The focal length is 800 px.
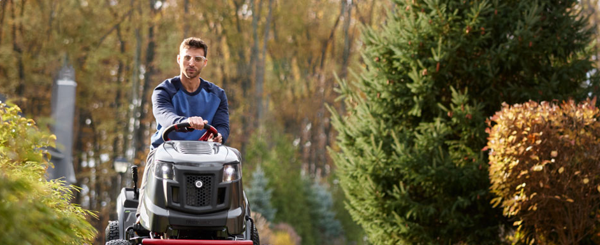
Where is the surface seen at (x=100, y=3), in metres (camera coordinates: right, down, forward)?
(-7.50, -4.49, 31.07)

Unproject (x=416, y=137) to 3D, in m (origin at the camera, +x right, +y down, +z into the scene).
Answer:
(1.87, 0.23, 12.81)

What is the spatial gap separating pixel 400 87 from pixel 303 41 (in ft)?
82.1

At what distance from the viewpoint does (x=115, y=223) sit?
6368mm

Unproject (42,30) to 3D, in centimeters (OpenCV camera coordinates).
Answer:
(-948, -337, 3051)

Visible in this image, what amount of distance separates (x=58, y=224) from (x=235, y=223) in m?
1.26

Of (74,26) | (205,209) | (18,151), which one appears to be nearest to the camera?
(205,209)

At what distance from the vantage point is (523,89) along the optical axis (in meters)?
12.6

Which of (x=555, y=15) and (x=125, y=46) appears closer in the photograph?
(x=555, y=15)

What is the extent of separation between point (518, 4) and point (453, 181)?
3054mm

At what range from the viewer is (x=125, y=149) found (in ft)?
107

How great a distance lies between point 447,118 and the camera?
1315 cm

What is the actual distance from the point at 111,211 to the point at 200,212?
27.3m

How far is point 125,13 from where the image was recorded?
32.0 meters

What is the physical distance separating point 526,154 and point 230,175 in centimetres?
642

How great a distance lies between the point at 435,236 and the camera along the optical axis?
13179mm

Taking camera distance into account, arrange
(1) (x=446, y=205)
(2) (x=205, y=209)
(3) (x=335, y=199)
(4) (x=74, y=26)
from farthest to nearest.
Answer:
(3) (x=335, y=199)
(4) (x=74, y=26)
(1) (x=446, y=205)
(2) (x=205, y=209)

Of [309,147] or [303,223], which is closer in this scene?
[303,223]

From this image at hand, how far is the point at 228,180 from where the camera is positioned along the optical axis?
17.8 feet

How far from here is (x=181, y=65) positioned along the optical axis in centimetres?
647

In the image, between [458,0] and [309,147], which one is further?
[309,147]

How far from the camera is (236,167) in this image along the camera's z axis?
550cm

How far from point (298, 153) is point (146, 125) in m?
7.86
